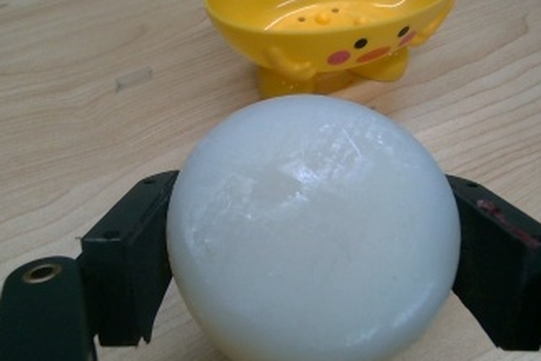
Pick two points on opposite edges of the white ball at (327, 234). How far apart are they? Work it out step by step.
Physical span ~ 6.2 cm
Edges: (167, 234), (458, 234)
Span in pixels = 458 - 167 = 291 px
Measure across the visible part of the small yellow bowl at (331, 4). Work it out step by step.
Physical span ~ 9.9 cm
Edges: (222, 35), (431, 35)
Span in pixels = 431 - 222 = 209 px
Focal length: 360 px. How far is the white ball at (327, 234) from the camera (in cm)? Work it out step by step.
Depth = focal length * physical span / span in pixels = 360 * 6.2 / 291 = 7.7 cm
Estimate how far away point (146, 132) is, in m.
0.18
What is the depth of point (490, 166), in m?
0.18
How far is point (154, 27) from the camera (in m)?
0.22
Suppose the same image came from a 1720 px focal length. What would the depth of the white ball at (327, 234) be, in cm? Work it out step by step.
Depth = focal length * physical span / span in pixels = 1720 * 6.2 / 291 = 36.6 cm
